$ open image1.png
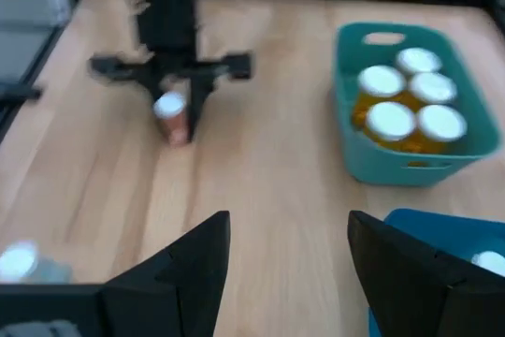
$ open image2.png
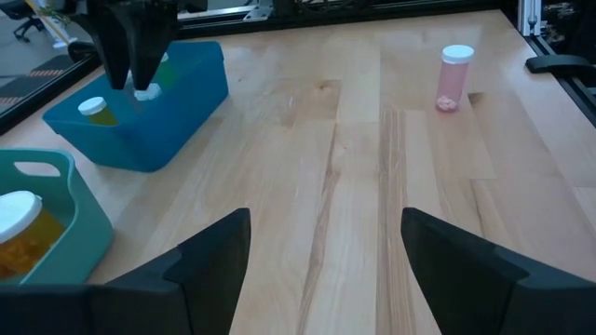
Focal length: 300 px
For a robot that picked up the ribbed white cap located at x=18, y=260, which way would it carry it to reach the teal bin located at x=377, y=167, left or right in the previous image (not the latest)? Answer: right
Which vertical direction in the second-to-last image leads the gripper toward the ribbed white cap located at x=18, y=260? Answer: down
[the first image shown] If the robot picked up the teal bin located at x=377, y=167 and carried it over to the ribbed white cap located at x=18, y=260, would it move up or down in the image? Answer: down
